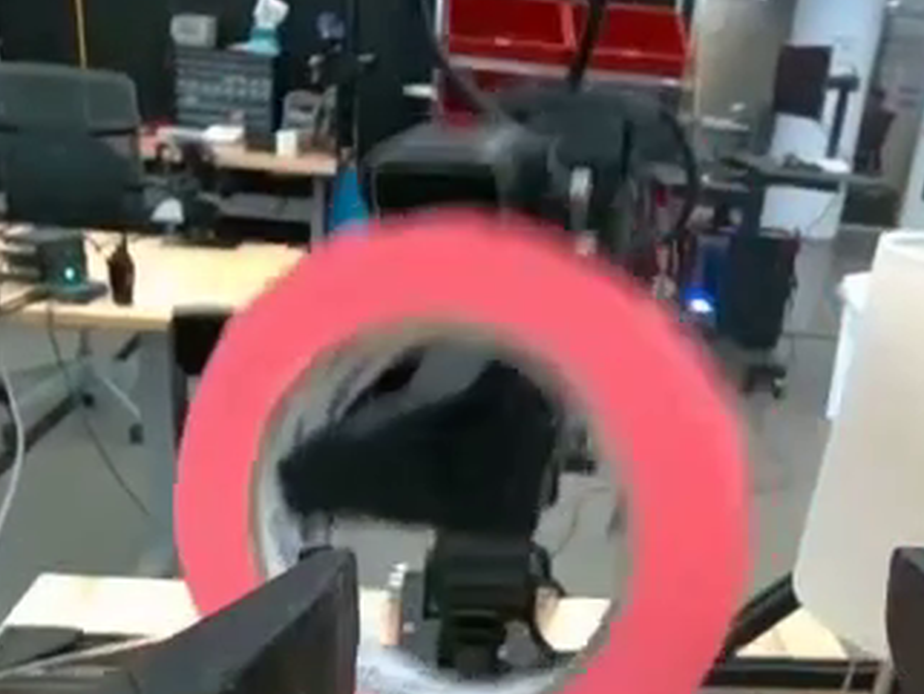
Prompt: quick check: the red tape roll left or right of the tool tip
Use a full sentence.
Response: Measured against the claw, the red tape roll lies left.

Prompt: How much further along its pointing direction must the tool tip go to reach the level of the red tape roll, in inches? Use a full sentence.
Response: The red tape roll lies ahead of the gripper tips, along the gripper axis, by 3.0 inches.

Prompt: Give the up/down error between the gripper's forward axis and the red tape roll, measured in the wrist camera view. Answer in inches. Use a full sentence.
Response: The up/down move of the end effector in its own frame that lines it up with the red tape roll is 1.0 inches up.

